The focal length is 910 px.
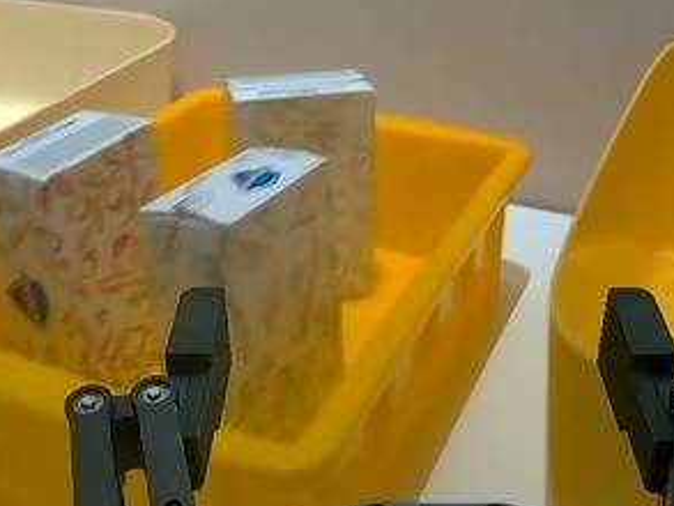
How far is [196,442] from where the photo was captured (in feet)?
0.491

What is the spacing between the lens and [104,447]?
0.146 meters

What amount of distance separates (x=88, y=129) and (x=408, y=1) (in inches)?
9.14

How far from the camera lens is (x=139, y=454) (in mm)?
151

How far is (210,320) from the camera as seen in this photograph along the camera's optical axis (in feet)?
0.538

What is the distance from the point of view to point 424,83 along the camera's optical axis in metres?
0.519

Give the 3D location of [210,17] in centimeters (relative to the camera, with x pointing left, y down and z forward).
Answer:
(7.9, -14.7, 55.5)

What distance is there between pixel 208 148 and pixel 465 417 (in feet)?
0.660

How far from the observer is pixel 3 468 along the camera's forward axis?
0.287 m

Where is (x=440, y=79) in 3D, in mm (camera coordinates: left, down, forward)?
(-60, -101, 514)

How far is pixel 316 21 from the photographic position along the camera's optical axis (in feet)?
1.730

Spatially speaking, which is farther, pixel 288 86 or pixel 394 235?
pixel 394 235

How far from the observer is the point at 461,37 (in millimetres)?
497

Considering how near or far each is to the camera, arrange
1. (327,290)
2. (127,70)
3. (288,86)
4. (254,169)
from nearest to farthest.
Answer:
(254,169), (327,290), (288,86), (127,70)

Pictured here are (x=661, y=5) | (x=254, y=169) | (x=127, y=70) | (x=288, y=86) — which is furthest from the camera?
(x=127, y=70)

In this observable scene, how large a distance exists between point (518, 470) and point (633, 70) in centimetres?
23.5

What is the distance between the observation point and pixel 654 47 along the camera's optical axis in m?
0.458

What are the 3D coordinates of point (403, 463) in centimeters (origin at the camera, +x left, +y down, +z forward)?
(-2.5, 7.6, 34.2)

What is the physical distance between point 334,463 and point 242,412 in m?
0.065

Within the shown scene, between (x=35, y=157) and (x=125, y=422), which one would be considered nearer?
(x=125, y=422)

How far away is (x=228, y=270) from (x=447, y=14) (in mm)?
275

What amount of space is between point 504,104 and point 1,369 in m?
0.329

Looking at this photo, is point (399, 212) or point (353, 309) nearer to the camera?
point (353, 309)
